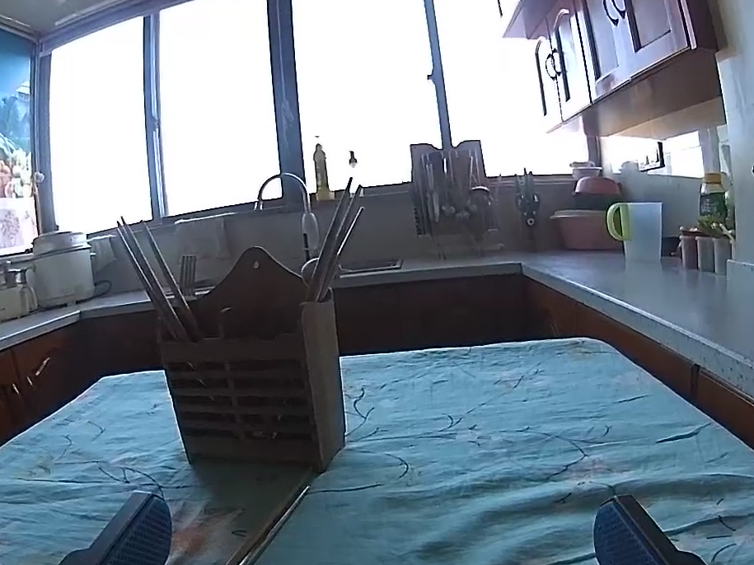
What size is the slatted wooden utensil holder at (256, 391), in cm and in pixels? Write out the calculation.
Real span ≈ 18.7 cm
Edge pixels: (241, 255), (259, 461)
Span in pixels = √((259 - 241)² + (461 - 255)²) = 207 px
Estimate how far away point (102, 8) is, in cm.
185.5
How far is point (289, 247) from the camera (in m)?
1.925
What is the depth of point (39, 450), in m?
0.473
